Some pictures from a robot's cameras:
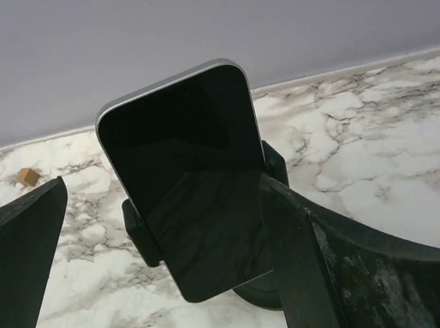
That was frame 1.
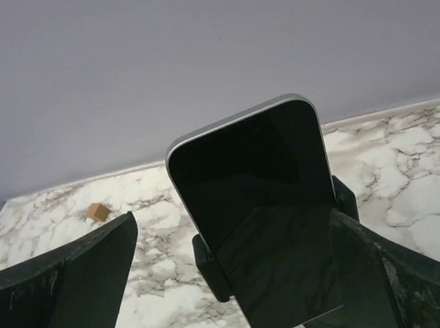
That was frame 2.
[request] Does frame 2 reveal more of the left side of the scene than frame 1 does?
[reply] yes
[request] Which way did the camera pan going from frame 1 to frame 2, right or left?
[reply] left
